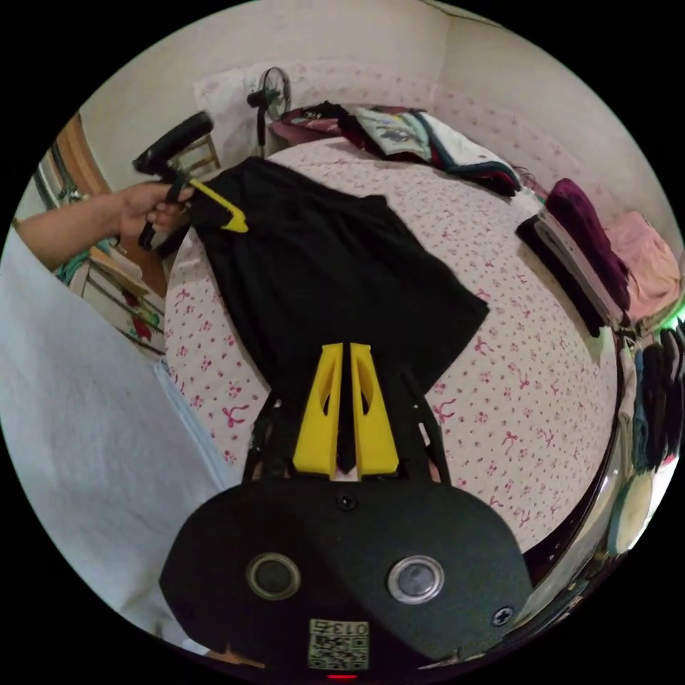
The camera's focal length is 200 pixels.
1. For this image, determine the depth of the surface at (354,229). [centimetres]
27.4 cm.
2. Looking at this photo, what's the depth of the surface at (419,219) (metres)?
0.319 m.
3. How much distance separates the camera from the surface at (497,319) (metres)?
0.253 m.
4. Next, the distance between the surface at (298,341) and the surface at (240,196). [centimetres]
34.9 cm.
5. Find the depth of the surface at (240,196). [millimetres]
304 mm.
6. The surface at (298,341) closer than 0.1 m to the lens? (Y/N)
N.
